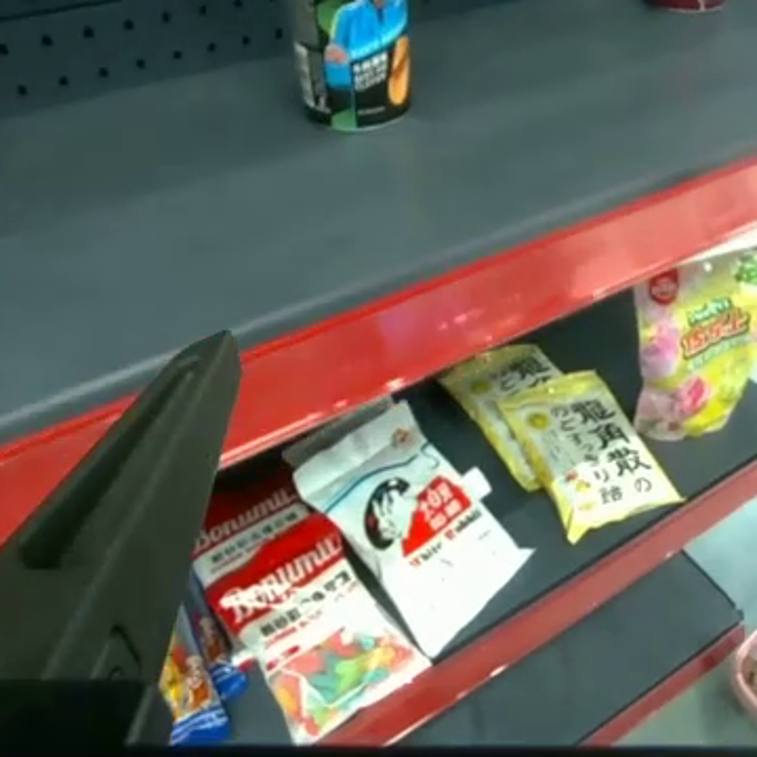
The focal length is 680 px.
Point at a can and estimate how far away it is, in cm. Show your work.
Pixel: (354, 43)
Edge pixels: (296, 66), (408, 60)
Apparent size = √((408 − 296)² + (66 − 60)²) = 112 px
Actual size ≈ 6.6 cm
Depth = focal length × actual size ÷ apparent size = 680 × 6.6 ÷ 112 = 40.1 cm
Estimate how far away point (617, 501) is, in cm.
69.5
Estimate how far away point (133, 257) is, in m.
0.316
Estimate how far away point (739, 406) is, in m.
0.803
